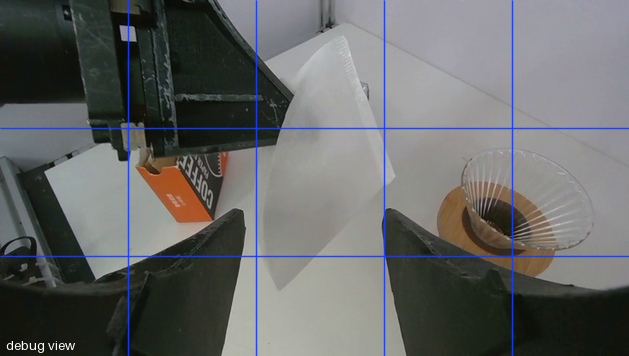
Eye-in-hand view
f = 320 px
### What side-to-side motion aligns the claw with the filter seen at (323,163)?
right by 0.5 cm

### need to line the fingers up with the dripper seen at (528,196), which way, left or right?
right

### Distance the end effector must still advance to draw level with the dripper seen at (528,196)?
7.8 cm

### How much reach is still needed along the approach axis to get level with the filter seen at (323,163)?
3.7 cm

